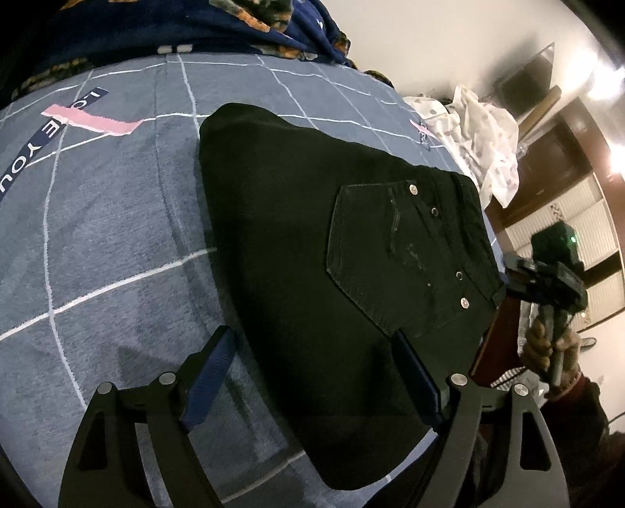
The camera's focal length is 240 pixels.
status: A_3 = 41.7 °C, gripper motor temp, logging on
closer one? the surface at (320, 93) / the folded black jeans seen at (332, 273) the folded black jeans seen at (332, 273)
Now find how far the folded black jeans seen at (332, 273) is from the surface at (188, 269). It comes to 7.7 cm.
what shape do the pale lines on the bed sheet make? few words a grid of squares
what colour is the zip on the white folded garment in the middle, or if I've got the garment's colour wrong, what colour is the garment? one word Black
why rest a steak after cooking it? Resting lets the juices settle back into the meat, so less runs out when you cut it.
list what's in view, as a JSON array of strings ["folded black garment", "bed sheet with pale lines", "dark patterned blanket", "crumpled white cloth", "two gripper jaws", "hand holding a black device", "bright lights"]
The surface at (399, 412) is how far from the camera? It's about 10.7 cm away.
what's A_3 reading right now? A_3 is reading 41.7 °C.
